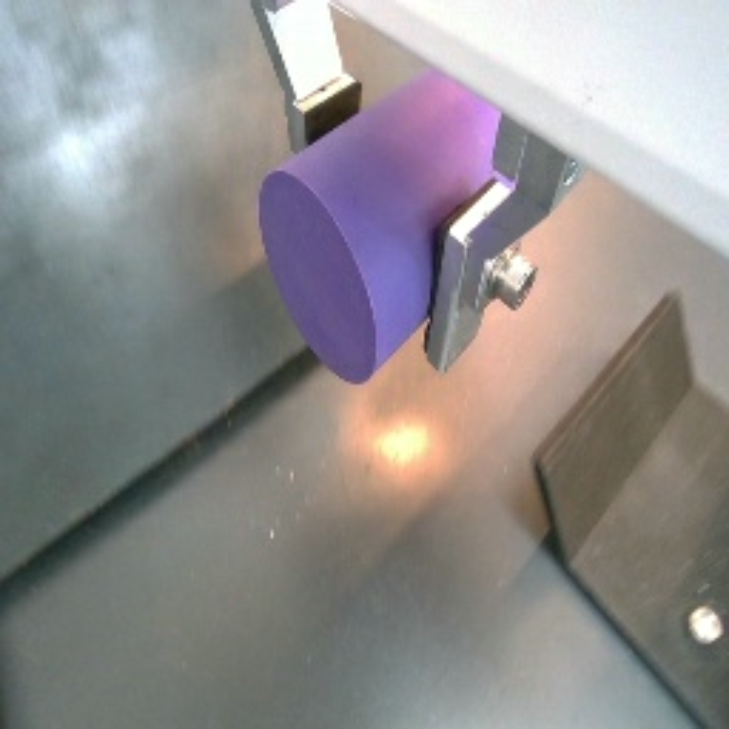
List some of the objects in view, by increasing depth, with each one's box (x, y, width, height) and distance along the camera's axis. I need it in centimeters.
metal angle bracket: [424, 114, 160, 256], 11.3 cm
metal angle bracket: [535, 296, 194, 433], 21.1 cm

